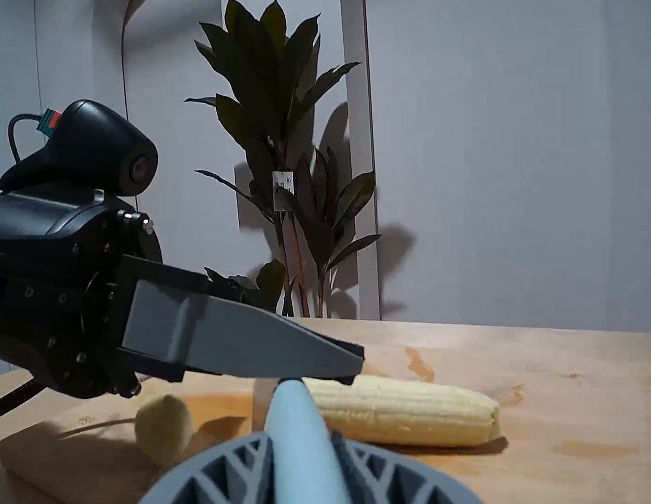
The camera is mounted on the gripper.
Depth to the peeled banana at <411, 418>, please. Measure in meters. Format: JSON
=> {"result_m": 0.20}
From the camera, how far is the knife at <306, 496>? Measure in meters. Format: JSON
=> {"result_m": 0.08}
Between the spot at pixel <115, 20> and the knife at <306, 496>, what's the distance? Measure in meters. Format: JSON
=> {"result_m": 2.65}
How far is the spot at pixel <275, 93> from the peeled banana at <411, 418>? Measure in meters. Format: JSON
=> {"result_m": 1.36}
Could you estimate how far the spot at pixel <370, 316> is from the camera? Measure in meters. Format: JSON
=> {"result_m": 1.67}
